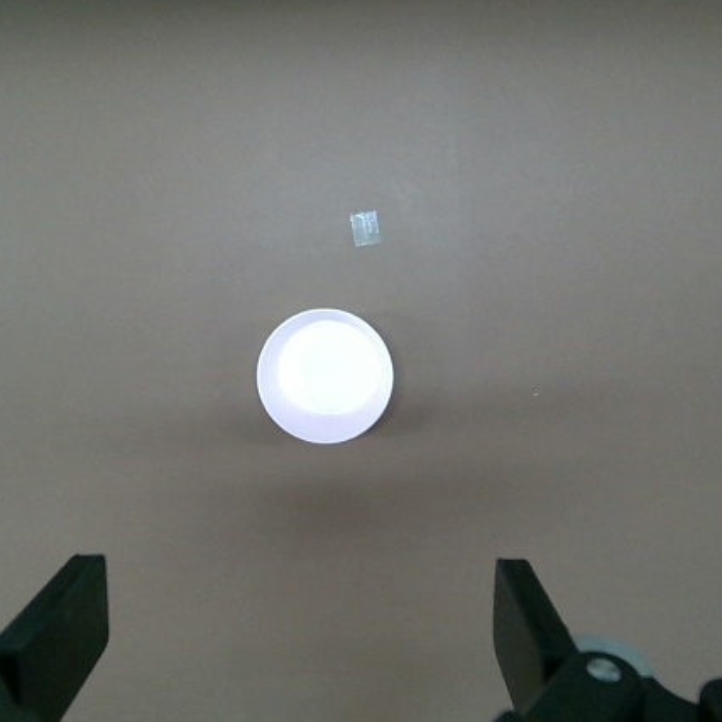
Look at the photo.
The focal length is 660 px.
Moving straight along its axis, the tool tip reaches the level of the white bowl at 323,366 after 0.448 meters.
